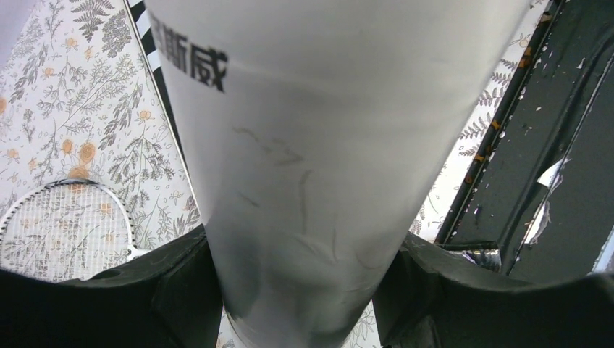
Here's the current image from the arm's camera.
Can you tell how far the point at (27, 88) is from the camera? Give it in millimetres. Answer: ~486 millimetres
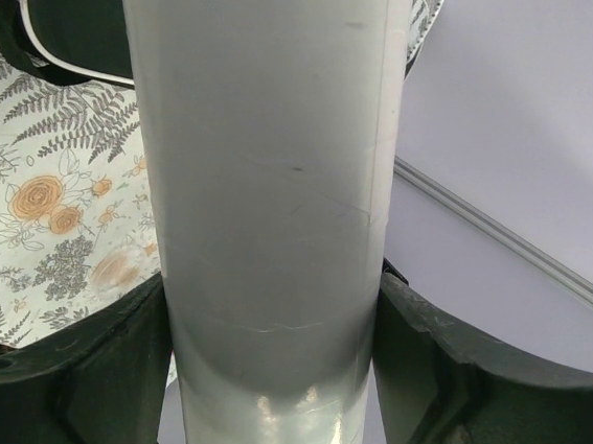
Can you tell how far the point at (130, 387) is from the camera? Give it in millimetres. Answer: ~92 millimetres
